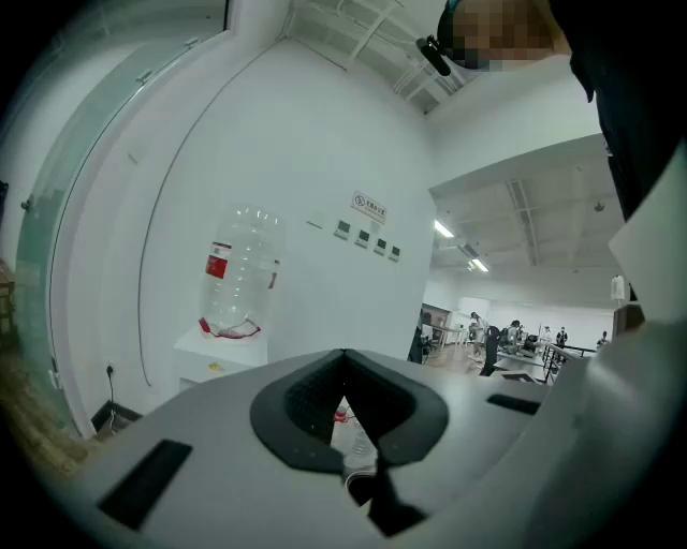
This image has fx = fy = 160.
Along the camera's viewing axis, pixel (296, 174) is 0.749 meters out.
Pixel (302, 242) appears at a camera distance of 0.766 meters.
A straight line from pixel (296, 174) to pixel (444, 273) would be 5.920 meters long.
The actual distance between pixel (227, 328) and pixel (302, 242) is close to 0.493 meters.
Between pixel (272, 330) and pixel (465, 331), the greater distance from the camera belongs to pixel (465, 331).
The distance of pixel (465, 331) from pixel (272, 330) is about 7.316 meters.
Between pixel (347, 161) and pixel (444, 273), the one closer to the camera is pixel (347, 161).
